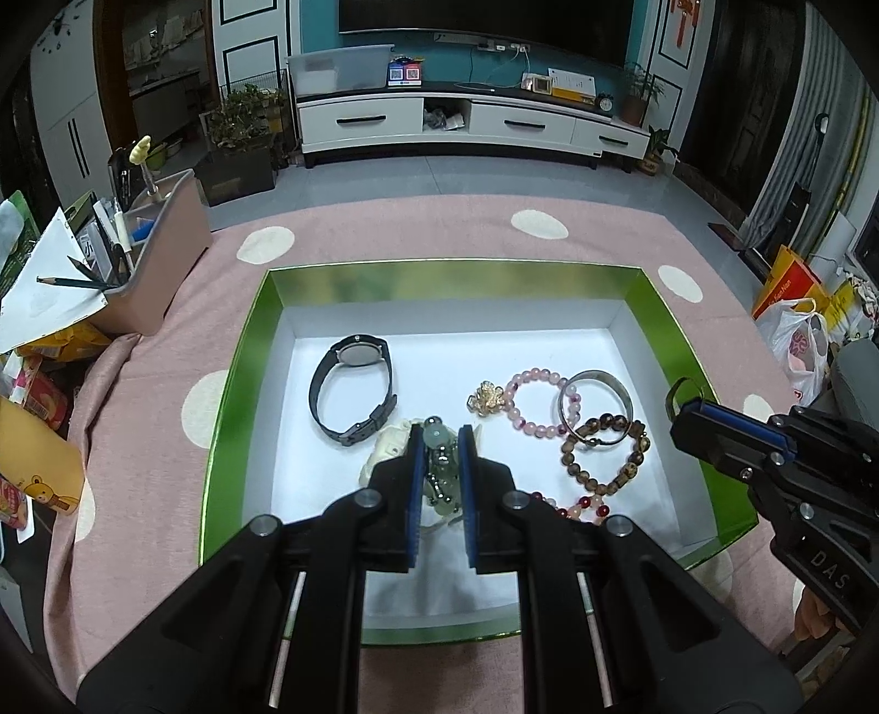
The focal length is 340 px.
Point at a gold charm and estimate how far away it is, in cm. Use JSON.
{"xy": [487, 397], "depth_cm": 21.9}
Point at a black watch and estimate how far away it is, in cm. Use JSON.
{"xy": [352, 396], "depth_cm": 22.7}
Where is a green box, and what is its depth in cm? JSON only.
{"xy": [250, 352], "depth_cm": 17.3}
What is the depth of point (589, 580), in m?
0.06
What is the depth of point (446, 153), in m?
1.58
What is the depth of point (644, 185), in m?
1.73
